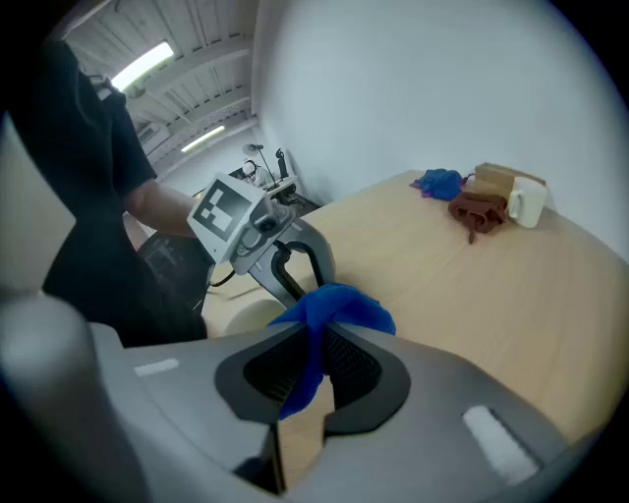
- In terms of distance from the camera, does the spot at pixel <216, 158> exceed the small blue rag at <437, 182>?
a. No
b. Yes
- b.
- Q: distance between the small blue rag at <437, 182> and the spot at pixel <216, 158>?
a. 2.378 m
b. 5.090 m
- b.
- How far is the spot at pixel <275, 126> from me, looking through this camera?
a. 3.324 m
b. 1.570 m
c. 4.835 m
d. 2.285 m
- d.
